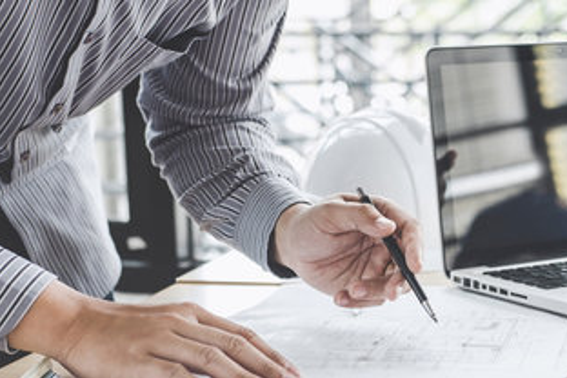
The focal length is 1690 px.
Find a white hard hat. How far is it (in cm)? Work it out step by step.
Pixel: (382, 168)
Edge pixels: (329, 126), (440, 235)
Apparent size = sqrt((440 - 329)^2 + (235 - 126)^2) = 156 px
Actual size ≈ 15.8 cm
Distance from the camera = focal length * actual size / apparent size = 1690 * 15.8 / 156 = 171.2 cm
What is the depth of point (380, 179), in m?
1.703
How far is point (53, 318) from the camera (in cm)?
124.2
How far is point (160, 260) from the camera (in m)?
2.256
